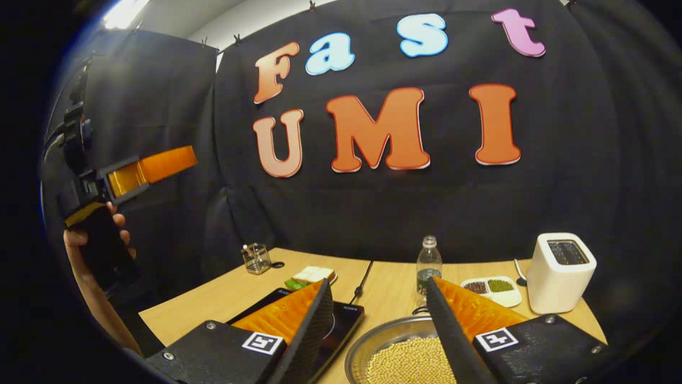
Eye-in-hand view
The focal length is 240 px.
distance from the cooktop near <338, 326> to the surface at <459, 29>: 41.4 inches.
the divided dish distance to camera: 18.5 inches.
